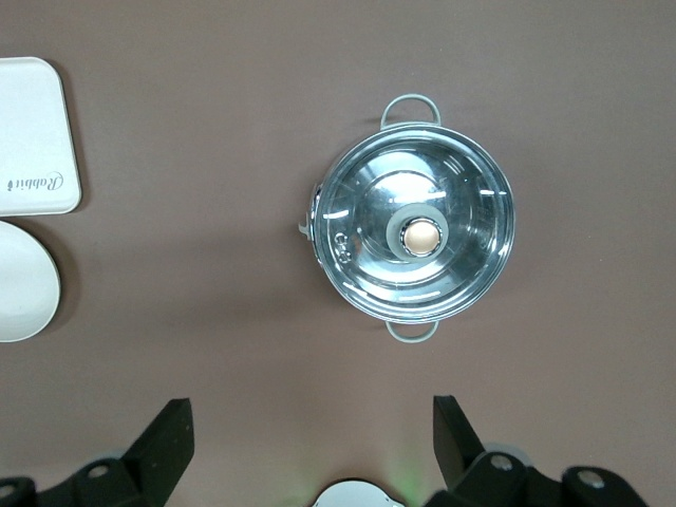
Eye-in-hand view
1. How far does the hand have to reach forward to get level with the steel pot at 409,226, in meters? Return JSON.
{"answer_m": 0.292}
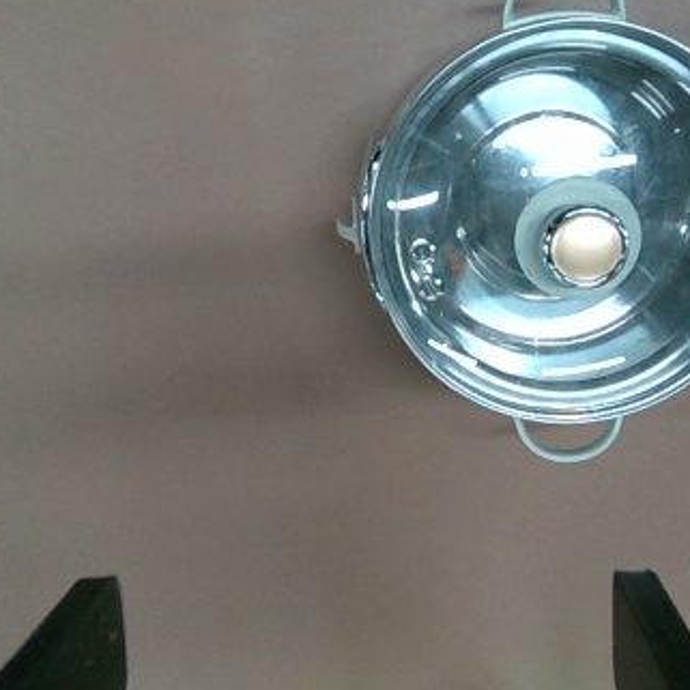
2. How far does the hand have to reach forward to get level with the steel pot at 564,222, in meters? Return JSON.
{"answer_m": 0.291}
